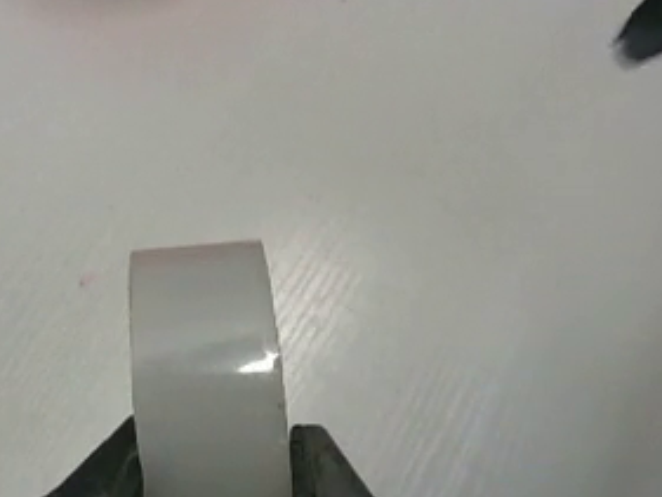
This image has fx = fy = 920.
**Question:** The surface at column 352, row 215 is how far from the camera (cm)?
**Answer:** roughly 41.4 centimeters

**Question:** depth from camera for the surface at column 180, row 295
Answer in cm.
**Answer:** roughly 12.2 centimeters

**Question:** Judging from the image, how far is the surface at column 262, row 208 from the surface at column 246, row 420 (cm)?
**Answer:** roughly 29.6 centimeters

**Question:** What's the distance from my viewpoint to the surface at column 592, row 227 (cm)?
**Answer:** roughly 43.3 centimeters

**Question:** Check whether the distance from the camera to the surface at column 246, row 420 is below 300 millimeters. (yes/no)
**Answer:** yes

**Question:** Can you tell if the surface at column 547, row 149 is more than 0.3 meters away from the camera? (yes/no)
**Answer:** yes

